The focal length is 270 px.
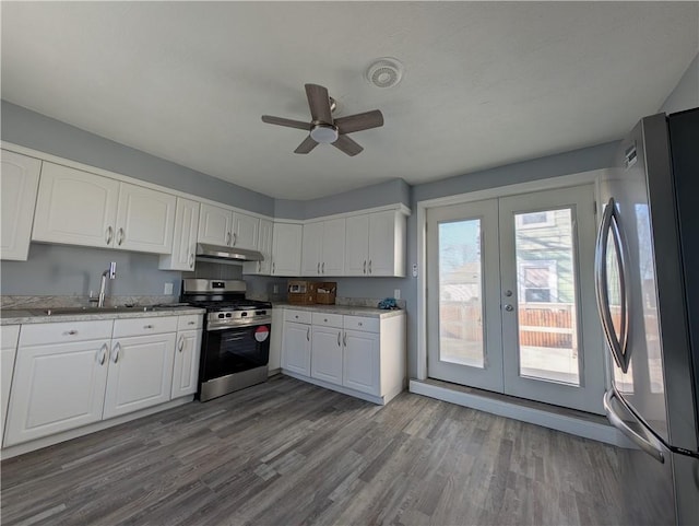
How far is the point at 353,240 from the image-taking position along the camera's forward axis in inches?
143

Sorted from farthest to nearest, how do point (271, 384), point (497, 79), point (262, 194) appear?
point (262, 194)
point (271, 384)
point (497, 79)

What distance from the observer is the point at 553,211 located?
2.69 metres

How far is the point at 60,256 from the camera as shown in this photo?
2.44 metres

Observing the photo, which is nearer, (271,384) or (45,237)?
(45,237)

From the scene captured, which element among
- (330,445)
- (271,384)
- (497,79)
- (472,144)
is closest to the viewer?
(497,79)

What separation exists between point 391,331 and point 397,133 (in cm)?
201

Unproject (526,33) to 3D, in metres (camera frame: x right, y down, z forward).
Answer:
(0.92, -1.19, 1.42)

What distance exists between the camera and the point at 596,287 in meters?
1.28

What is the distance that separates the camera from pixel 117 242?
101 inches

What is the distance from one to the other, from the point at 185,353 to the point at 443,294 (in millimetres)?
2825

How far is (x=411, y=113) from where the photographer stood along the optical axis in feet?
6.81

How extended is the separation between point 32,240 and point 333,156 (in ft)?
8.40

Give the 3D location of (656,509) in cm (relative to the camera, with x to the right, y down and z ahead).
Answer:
(104, 83, 92)

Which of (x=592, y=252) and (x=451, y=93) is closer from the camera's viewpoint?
(x=451, y=93)

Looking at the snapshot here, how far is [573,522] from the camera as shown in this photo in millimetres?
1450

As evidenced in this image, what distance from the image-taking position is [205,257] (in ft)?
11.3

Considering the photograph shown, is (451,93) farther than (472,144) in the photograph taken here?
No

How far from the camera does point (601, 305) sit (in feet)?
4.13

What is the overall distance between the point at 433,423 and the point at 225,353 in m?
2.19

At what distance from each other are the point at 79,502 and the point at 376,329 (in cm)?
234

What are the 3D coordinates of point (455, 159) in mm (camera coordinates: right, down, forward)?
(1093, -1065, 2814)

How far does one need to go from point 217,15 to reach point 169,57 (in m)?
0.49
